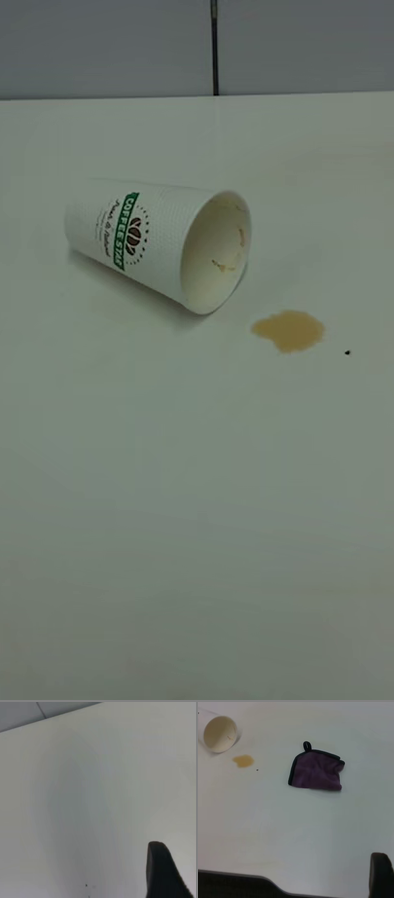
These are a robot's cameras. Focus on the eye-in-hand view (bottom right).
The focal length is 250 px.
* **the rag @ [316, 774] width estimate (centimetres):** 11.8
